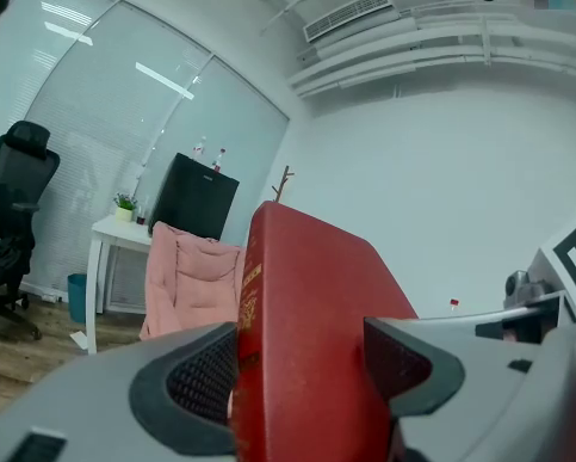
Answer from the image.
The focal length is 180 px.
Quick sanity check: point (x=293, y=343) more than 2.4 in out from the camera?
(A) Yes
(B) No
A
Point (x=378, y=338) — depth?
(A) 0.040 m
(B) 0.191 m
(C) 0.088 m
C
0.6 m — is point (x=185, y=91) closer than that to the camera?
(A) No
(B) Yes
A
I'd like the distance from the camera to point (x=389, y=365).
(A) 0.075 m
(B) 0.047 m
A
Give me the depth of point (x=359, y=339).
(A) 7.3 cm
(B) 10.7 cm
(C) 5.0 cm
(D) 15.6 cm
B
